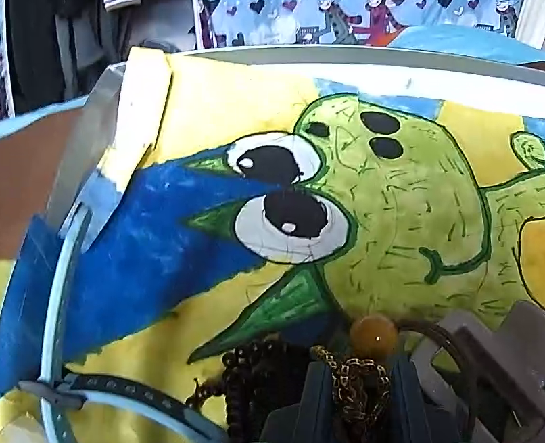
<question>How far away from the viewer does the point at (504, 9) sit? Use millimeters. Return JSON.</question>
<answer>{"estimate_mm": 654}</answer>
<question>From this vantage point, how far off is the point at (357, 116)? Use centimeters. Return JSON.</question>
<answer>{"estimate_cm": 24.6}</answer>
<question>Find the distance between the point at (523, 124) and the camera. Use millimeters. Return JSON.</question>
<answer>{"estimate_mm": 253}</answer>
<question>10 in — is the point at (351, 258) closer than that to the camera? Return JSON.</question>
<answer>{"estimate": true}</answer>
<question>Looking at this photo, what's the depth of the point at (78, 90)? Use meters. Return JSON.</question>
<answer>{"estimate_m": 0.898}</answer>
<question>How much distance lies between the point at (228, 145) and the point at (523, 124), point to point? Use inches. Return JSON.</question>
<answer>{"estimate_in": 8.0}</answer>
